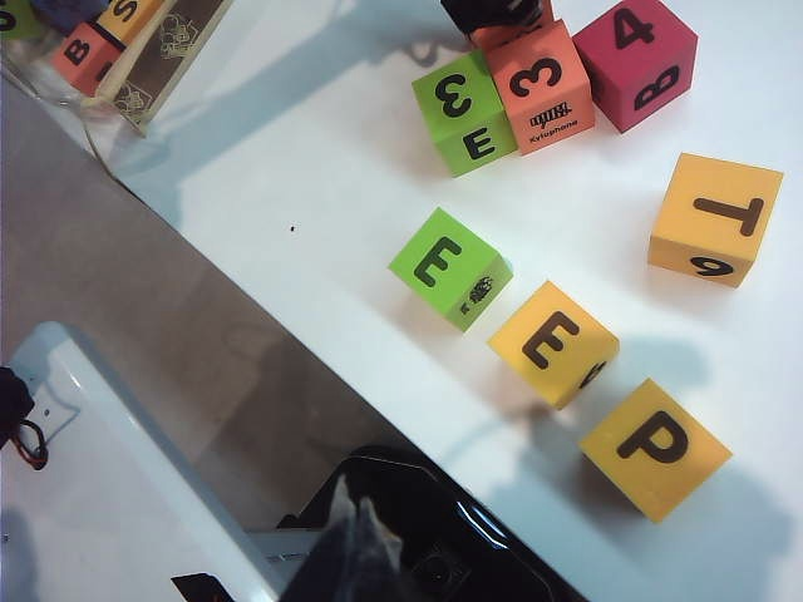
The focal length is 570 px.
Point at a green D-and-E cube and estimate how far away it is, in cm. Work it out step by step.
Location: (447, 264)
Endpoints: (414, 236), (491, 301)
Apparent size = √((491 - 414)² + (301 - 236)²) = 101 px
Real size ≈ 6.6 cm
Distance from the camera = focal length · real size / apparent size = 570 · 6.6 / 101 = 37.2 cm
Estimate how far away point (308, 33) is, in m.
0.495
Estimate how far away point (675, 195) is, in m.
0.305
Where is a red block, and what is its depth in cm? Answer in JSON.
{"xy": [636, 50], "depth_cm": 33.2}
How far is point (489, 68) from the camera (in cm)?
36.3
